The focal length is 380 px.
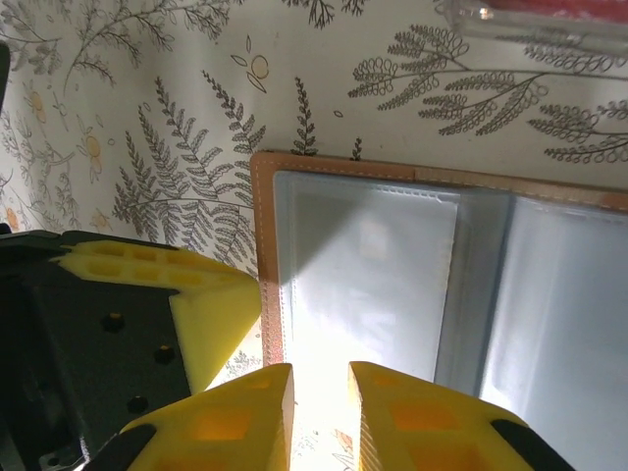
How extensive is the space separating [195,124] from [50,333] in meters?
0.091

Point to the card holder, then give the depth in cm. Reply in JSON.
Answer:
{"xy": [392, 284], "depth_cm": 11.1}

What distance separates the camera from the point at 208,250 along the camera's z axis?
0.173 meters

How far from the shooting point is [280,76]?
12.4 cm

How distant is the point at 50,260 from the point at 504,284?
0.128 metres

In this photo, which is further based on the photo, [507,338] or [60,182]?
[60,182]

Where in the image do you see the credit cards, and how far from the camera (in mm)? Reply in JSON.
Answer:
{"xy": [544, 16], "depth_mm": 82}

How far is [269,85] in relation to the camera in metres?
0.127

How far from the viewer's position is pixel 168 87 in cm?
15.5

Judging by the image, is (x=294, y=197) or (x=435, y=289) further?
(x=294, y=197)

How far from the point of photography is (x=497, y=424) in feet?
0.202

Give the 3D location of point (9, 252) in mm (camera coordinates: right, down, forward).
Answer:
(-92, 5, 114)

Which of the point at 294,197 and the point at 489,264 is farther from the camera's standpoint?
the point at 294,197

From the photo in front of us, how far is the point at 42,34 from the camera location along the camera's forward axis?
19.7 centimetres

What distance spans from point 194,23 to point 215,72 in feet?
0.061

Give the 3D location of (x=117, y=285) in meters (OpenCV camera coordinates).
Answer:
(-0.055, 0.014, 0.105)

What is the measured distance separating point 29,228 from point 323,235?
28.0cm

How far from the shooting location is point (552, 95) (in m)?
0.085

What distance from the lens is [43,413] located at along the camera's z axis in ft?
0.363
